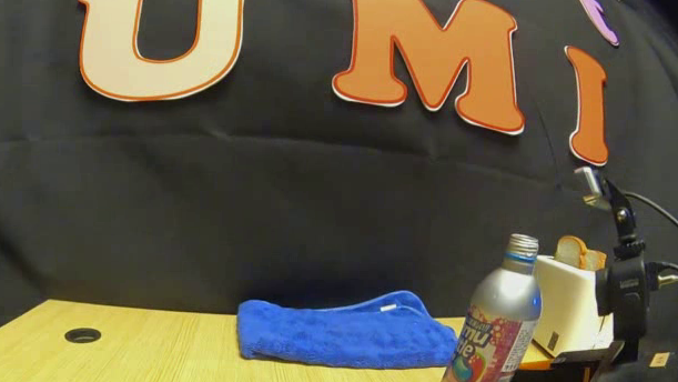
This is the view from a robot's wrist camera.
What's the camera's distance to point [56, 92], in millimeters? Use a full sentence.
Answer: The estimated depth of point [56, 92] from the camera is 416 mm.
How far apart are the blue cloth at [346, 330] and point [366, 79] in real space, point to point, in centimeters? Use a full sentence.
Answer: The real-world distance between the blue cloth at [346, 330] and point [366, 79] is approximately 41.3 cm.
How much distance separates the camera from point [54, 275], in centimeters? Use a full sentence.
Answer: Point [54, 275] is at a depth of 43.2 cm.
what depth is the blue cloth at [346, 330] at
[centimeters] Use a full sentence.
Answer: The estimated depth of the blue cloth at [346, 330] from the camera is 45.6 cm.
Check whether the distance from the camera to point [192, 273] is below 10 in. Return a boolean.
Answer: False
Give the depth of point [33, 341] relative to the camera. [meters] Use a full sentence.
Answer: The depth of point [33, 341] is 0.295 m.
